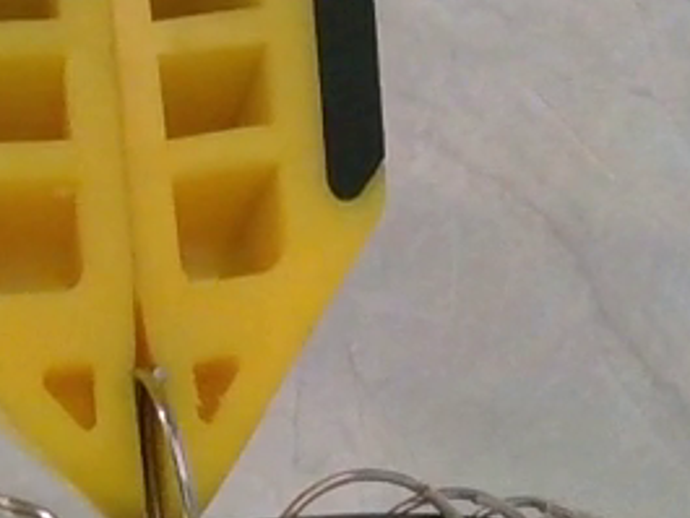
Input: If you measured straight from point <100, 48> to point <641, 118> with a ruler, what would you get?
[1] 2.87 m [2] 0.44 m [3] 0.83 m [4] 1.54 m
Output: 2
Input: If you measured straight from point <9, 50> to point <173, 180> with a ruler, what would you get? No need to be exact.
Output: 0.02 m
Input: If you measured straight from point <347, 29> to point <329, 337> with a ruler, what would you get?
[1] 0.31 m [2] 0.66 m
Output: 1
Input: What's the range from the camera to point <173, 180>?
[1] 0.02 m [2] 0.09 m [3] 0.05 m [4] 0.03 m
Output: 2
